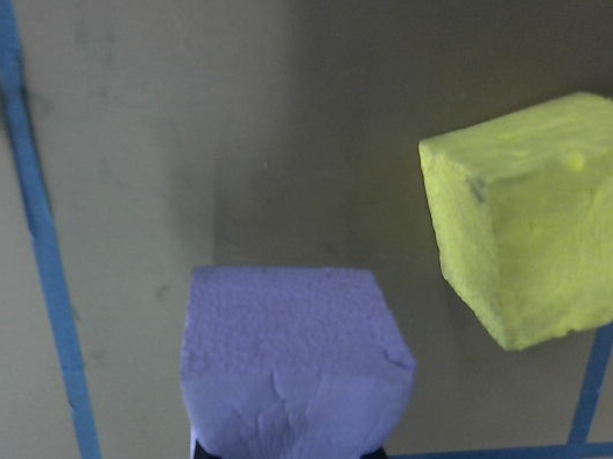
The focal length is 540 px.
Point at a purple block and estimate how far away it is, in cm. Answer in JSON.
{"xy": [298, 365], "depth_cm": 13.2}
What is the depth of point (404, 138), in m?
0.204
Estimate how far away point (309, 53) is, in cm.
19.1
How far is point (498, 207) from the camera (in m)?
0.155
